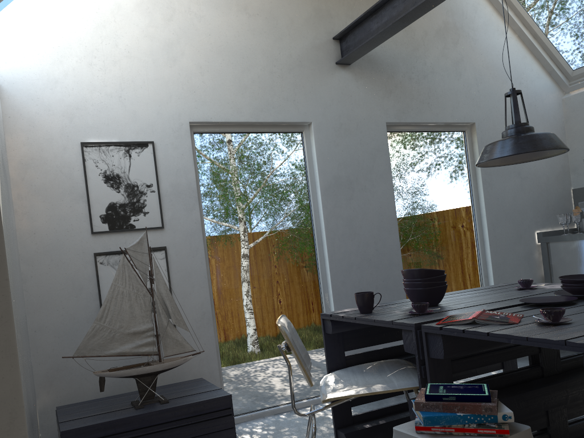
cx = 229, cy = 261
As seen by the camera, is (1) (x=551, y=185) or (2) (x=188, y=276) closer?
(2) (x=188, y=276)

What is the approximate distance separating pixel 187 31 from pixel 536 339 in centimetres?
288

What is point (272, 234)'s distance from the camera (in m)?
3.73

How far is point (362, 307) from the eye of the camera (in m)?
2.67

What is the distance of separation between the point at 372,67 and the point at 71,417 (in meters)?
3.41

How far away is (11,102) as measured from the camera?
3.01 metres

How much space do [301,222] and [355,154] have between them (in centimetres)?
70

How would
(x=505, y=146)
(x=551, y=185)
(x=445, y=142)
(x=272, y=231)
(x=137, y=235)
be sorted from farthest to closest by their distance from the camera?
1. (x=551, y=185)
2. (x=445, y=142)
3. (x=272, y=231)
4. (x=137, y=235)
5. (x=505, y=146)

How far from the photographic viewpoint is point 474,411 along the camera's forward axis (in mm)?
1639

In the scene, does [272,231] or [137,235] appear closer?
[137,235]

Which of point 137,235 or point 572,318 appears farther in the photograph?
point 137,235

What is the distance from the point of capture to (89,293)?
3.14 metres

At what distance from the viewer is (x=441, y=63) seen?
14.1ft

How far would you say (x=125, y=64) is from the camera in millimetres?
3276

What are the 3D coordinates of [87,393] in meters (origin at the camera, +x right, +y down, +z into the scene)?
(-0.90, 0.82, 3.11)

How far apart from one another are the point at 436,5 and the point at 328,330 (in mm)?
2118

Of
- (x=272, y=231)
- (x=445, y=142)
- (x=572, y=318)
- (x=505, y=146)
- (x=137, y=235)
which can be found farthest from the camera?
(x=445, y=142)

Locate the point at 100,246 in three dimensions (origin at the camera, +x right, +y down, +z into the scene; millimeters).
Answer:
(-827, -95, 3172)

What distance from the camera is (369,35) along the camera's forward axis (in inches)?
141

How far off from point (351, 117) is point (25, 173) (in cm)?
245

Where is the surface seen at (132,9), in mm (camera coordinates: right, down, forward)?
(-631, -1669, 3310)

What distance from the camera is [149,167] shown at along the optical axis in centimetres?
330

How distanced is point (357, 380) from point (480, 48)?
3506 mm
